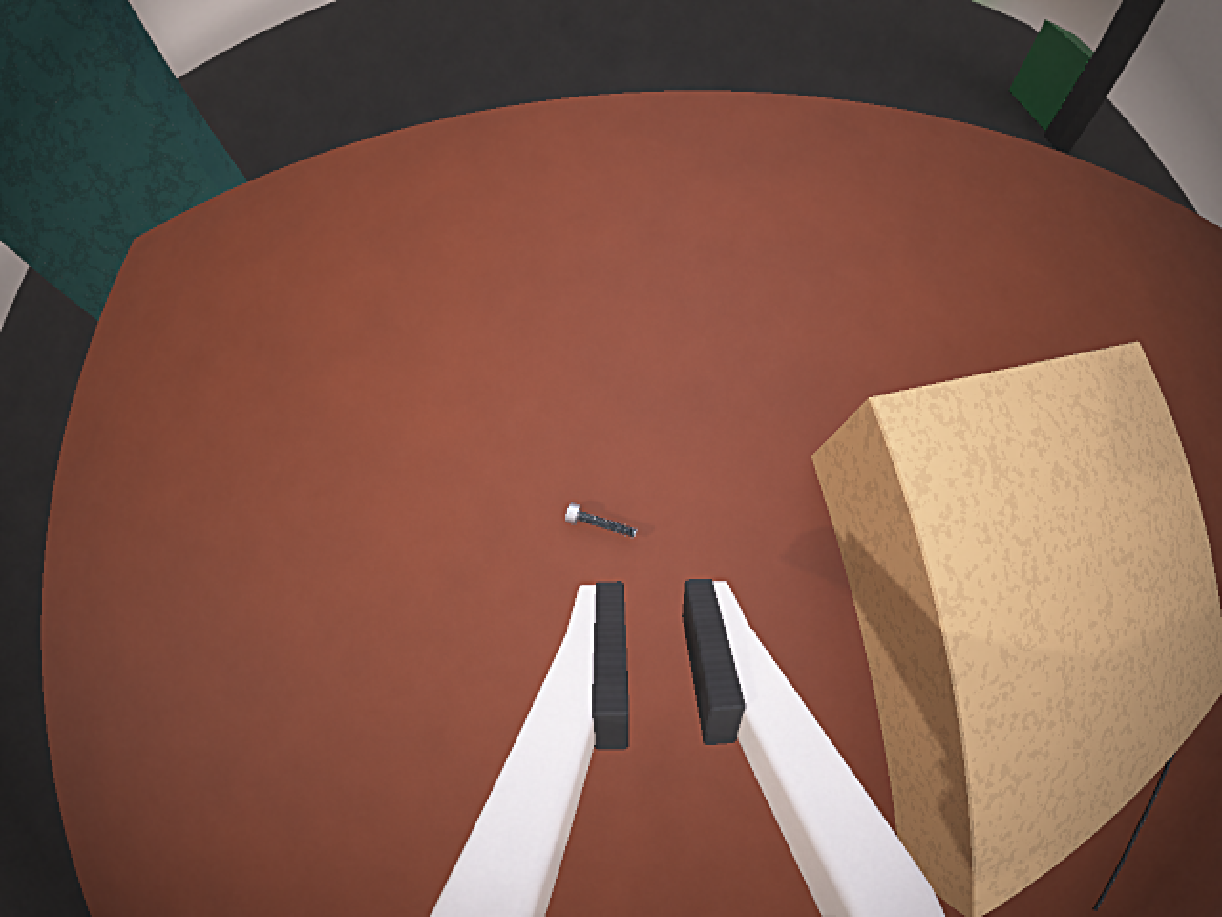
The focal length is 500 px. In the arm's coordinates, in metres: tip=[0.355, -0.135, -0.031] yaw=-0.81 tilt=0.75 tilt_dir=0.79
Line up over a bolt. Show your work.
Bolt: pixel (594, 520)
Where the gripper would land if it went straight down: (646, 606)
Error right in the picture: about -0.018 m
Error up in the picture: about 0.031 m
Picture right, in the arm's axes = (cos(yaw), sin(yaw)) = (cos(-0.81), sin(-0.81)) = (0.689, -0.724)
Picture up, in the arm's axes = (-sin(yaw), cos(yaw)) = (0.724, 0.689)
Move = error right * picture right + error up * picture up = -0.018 * (0.689, -0.724) + 0.031 * (0.724, 0.689) = (0.010, 0.034) m
Goal = tip + move = (0.355, -0.135) + (0.010, 0.034) = (0.365, -0.101) m
Length of the move = sqrt(0.010^2 + 0.034^2) = 0.035 m
Lined up before the move (within 0.02 m)? 0.035 >= 0.02, so no
